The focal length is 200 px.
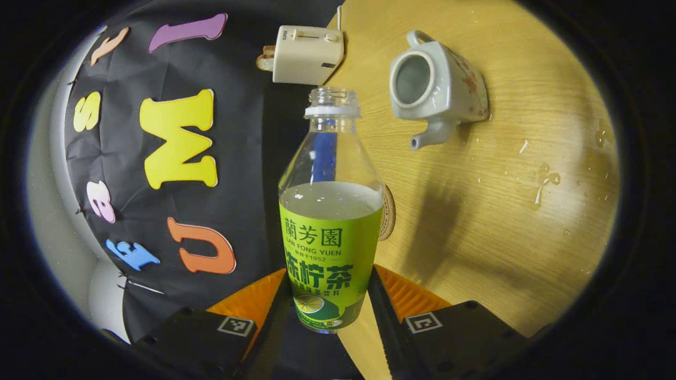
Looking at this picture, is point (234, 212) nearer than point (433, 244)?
No

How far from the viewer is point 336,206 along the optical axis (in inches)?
3.49

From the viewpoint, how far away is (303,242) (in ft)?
0.30

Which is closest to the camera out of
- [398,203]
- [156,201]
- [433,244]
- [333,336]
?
[433,244]

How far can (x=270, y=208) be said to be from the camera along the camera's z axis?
63.8 centimetres

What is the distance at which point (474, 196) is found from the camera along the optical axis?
0.491 feet

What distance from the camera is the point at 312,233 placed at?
0.293 feet

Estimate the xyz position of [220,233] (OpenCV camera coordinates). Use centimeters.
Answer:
(-41.7, 18.0, 61.1)

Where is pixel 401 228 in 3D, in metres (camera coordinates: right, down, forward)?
(0.086, 0.059, 0.255)

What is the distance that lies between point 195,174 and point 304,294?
0.62m

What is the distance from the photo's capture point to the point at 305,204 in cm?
8.9

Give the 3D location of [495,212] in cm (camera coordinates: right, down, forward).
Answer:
(13.3, 2.1, 12.8)

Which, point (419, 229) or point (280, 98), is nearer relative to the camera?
point (419, 229)

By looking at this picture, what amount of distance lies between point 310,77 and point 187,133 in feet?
1.41

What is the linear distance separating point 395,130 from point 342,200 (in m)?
0.20

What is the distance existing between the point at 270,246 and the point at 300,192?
0.67 m

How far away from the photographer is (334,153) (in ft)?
0.31

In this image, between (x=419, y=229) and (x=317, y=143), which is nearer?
(x=317, y=143)

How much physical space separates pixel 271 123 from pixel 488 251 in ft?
2.02

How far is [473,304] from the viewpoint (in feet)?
0.22

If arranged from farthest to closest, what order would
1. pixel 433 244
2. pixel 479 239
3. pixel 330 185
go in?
pixel 433 244 > pixel 479 239 > pixel 330 185

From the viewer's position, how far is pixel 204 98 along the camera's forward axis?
456mm

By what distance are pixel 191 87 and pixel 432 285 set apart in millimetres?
795
